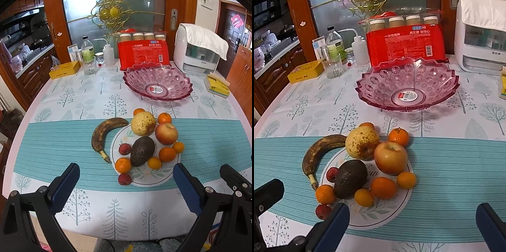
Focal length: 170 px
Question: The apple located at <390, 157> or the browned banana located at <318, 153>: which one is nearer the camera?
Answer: The apple, it seems.

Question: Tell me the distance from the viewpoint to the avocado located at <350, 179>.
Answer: The avocado located at <350, 179> sits about 298 millimeters away.

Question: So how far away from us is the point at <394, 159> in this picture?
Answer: 299 millimeters or so.

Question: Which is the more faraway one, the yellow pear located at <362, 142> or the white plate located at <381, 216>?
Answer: Looks like the yellow pear.

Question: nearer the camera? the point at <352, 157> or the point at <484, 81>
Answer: The point at <352, 157> sits closer.

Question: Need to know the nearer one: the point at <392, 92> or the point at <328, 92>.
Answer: The point at <392, 92> is nearer the lens.

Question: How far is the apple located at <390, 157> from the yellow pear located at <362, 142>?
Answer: Just about 67 millimeters.

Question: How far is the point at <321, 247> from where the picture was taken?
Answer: 69 millimeters from the camera.

